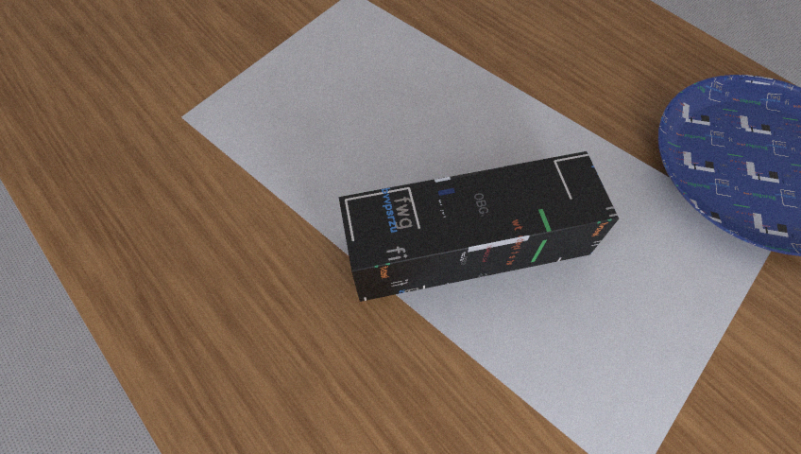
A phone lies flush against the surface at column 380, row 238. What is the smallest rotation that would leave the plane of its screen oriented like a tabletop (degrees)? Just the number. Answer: 0
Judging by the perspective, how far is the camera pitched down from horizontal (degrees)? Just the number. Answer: 62
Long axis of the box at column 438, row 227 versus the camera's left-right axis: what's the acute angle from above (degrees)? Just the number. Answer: 12
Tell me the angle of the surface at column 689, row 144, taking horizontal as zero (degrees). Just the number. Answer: 0
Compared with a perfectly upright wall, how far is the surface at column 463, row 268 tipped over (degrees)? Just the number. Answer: 0
